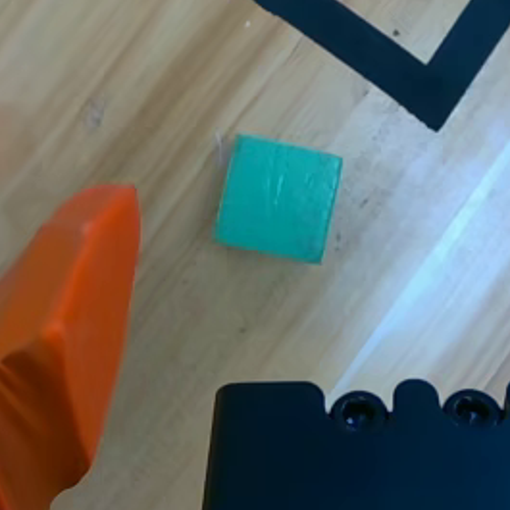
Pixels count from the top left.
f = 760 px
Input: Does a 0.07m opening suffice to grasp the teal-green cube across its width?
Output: yes
